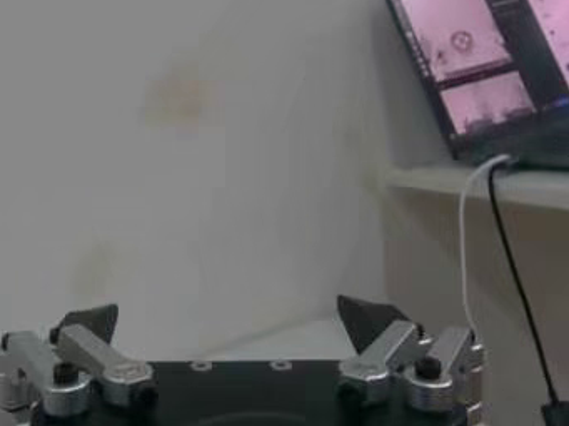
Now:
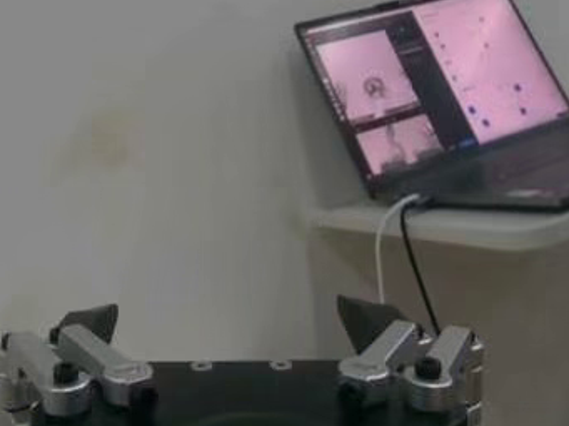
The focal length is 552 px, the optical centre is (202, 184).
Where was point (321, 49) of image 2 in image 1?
[405, 0]
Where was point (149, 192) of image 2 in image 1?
[222, 147]
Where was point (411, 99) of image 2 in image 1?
[502, 55]
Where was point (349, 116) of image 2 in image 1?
[433, 71]
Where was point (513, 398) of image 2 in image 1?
out of view
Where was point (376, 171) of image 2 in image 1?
[460, 130]
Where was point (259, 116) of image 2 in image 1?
[337, 71]
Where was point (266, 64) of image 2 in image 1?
[346, 17]
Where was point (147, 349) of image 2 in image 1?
[217, 302]
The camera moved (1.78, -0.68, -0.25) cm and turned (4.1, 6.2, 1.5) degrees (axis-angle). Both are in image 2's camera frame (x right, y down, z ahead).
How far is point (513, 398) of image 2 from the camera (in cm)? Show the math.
Match in image 1: out of view, so can't triangulate
Depth by eye ≈ 82.4 cm
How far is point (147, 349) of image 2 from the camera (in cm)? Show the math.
Match in image 1: (217, 302)
Lens distortion: small
Corrected for the turn = (217, 302) rotated by (-4.1, -6.2, -1.5) degrees = (161, 345)
Parallax in x = 161 - 147 = 14 px
Pixels from centre = 161 - 202 = -41 px
Depth = (focal length · move right - pixels from centre · move ahead) / parallax = (552 · 1.78 - (-41) · (-0.25)) / 14 = (982.56 - 10.25) / 14 = 972.31 / 14 = 69.5 cm
